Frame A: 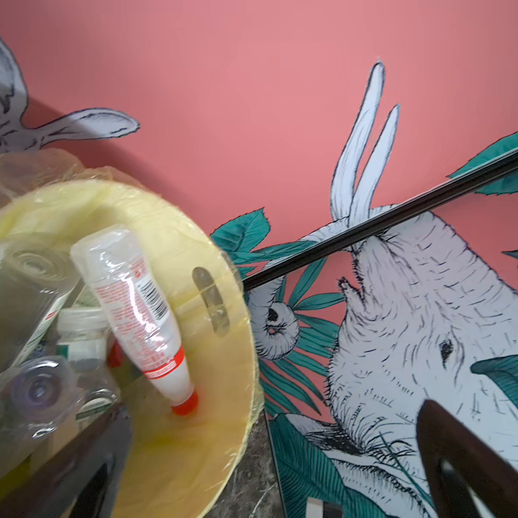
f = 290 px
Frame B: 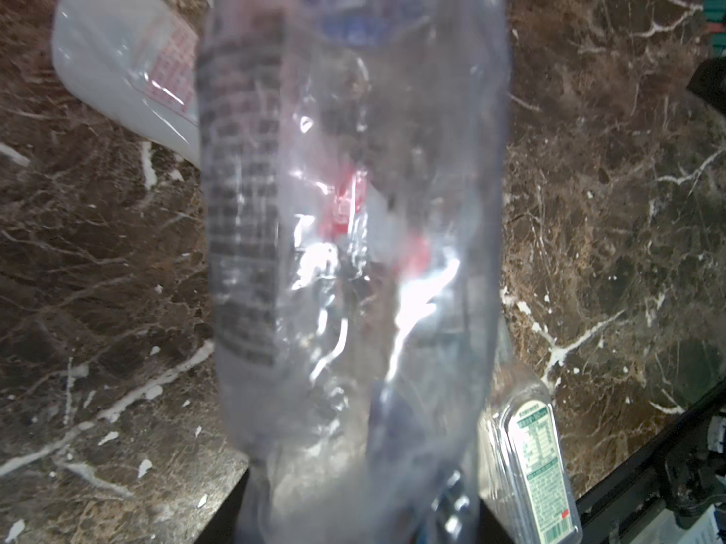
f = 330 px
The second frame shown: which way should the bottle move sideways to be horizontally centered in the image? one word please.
left
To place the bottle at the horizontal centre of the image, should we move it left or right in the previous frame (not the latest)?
right
